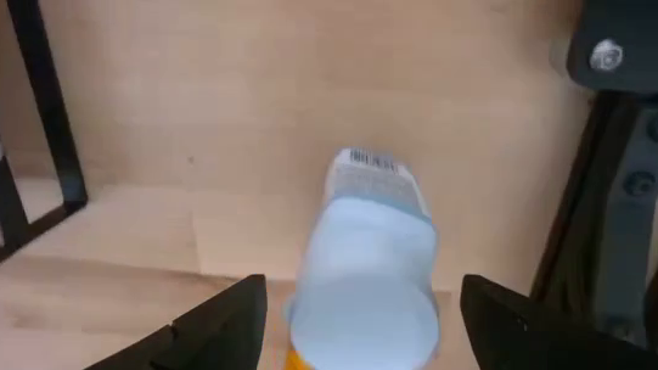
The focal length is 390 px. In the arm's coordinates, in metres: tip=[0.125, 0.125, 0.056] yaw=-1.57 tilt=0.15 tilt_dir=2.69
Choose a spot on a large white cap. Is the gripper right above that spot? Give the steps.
Large white cap: pixel (363, 318)
Spot straight below the gripper: (370, 289)
Error right in the image ≈ -0.002 m
Error up in the image ≈ -0.003 m
Image right, in the arm's axes = (cos(yaw), sin(yaw)) = (cos(-1.57), sin(-1.57)) = (0.001, -1.000)
Image up, in the arm's axes = (-sin(yaw), cos(yaw)) = (1.000, 0.001)
Move = error right × image right + error up × image up = -0.002 × (0.001, -1.000) + (-0.003) × (1.000, 0.001) = (-0.003, 0.002) m
Goal = tip + move = (0.125, 0.125) + (-0.003, 0.002) = (0.122, 0.127) m
Distance to move = √((-0.003)² + 0.002²) = 0.004 m
Lined up (within 0.02 m)? 0.004 < 0.02, so yes
